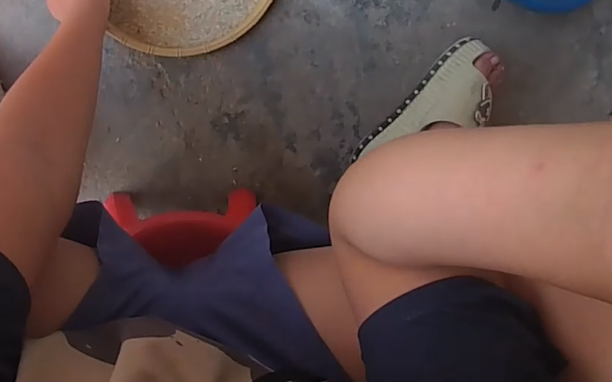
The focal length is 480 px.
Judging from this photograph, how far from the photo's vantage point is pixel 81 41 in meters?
0.37

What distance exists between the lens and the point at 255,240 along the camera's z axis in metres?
0.42

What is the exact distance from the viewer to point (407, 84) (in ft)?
2.17

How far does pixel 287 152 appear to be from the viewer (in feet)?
2.08

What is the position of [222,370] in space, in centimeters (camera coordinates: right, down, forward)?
(-4.4, 10.6, 26.0)

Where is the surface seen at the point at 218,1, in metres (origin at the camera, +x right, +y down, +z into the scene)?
(-0.107, -0.232, 0.544)

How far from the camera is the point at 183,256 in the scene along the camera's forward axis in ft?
1.53

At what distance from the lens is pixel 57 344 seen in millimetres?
233

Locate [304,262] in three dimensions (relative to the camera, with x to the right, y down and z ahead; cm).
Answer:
(-0.1, 6.0, 39.3)

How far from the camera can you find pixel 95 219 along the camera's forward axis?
40.6 cm

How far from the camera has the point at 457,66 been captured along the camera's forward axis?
588mm

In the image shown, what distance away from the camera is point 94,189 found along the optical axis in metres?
0.57
